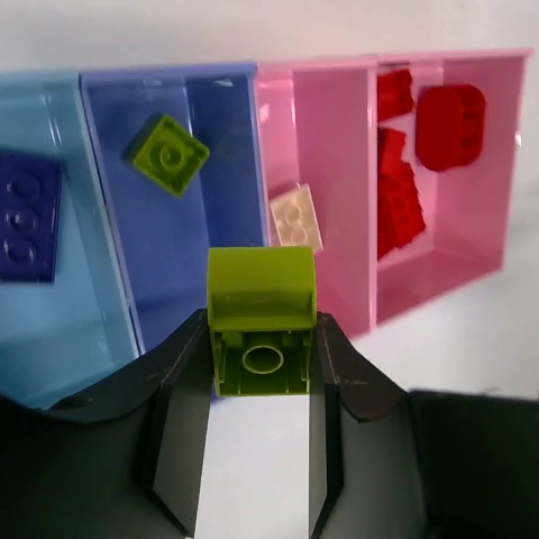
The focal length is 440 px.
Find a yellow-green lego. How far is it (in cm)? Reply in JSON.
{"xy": [262, 286], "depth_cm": 12.6}
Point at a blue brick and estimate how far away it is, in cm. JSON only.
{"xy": [24, 180], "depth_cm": 21.3}
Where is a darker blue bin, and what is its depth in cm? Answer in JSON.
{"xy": [164, 233], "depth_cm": 26.6}
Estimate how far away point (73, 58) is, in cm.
21.6
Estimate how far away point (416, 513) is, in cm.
3.6
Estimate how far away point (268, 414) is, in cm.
36.4
